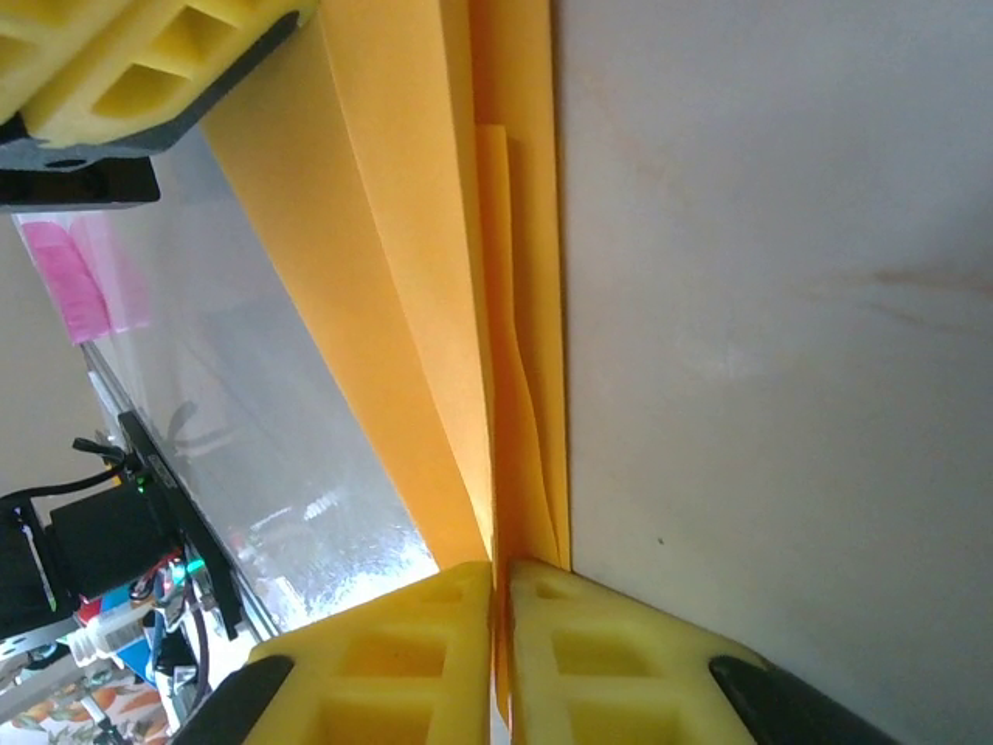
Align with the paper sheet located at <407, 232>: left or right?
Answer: Left
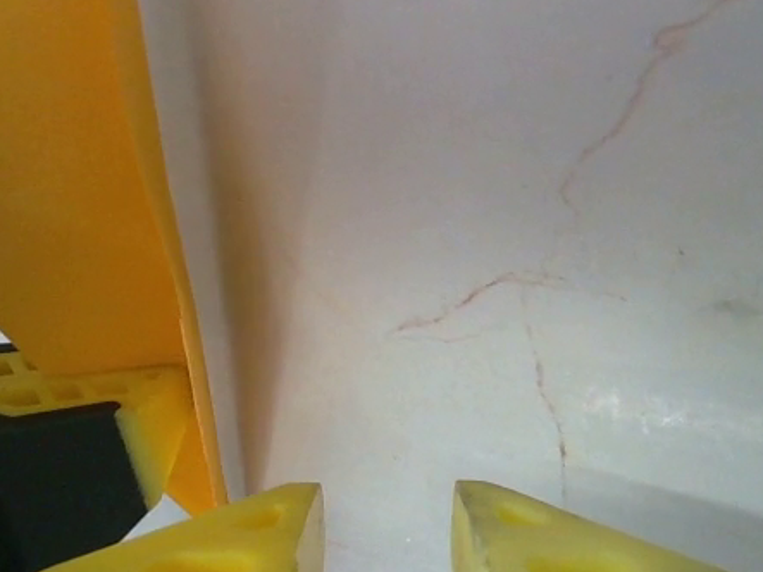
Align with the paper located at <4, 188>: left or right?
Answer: Left
